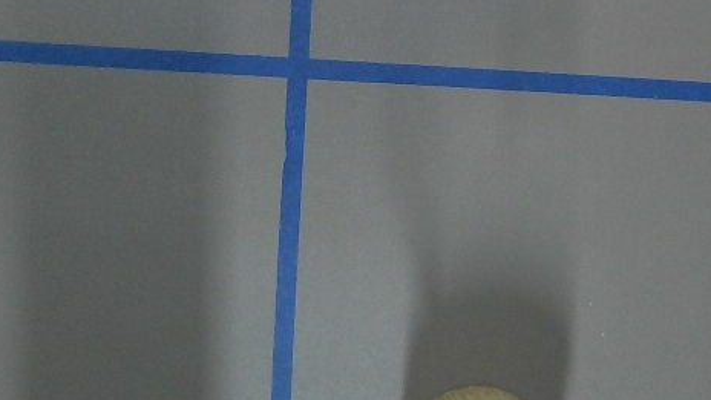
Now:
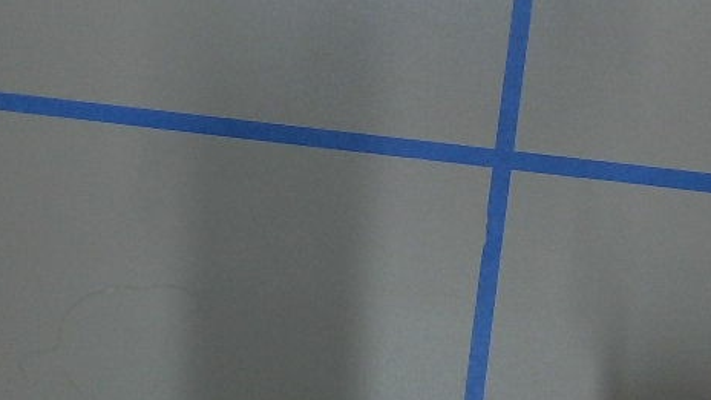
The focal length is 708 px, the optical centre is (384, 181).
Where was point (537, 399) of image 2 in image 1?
[350, 316]
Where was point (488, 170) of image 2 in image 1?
[283, 81]
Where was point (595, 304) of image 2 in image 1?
[403, 213]
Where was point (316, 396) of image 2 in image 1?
[115, 336]
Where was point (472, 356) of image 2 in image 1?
[280, 278]
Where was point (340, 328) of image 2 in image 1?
[136, 262]
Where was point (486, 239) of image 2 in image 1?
[286, 155]
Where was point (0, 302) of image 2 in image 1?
out of view
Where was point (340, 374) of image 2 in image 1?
[140, 311]
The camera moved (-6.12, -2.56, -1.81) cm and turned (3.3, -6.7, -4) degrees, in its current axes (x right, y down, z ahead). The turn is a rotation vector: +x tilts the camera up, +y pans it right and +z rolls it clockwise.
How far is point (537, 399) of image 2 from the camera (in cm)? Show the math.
Match in image 1: (350, 316)
Lens distortion: small
Without the rotation = (350, 316) rotated by (-3.3, 6.7, 4) degrees = (422, 359)
Shift in x = 422 - 537 = -115 px
Pixels from centre = 422 - 384 = 38 px
Depth = (focal length * move right - pixels from centre * move ahead) / shift = (708 * (-6.12) - 38 * (-1.81)) / (-115) = (-4332.96 - (-68.78)) / (-115) = -4264.18 / (-115) = 37.1 cm
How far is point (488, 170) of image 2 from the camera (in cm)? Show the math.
Match in image 1: (283, 81)
Lens distortion: small
Without the rotation = (283, 81) rotated by (-3.3, 6.7, 4) degrees = (372, 119)
Shift in x = 372 - 488 = -116 px
Pixels from centre = 372 - 384 = -12 px
Depth = (focal length * move right - pixels from centre * move ahead) / shift = (708 * (-6.12) - (-12) * (-1.81)) / (-116) = (-4332.96 - 21.72) / (-116) = -4354.68 / (-116) = 37.5 cm
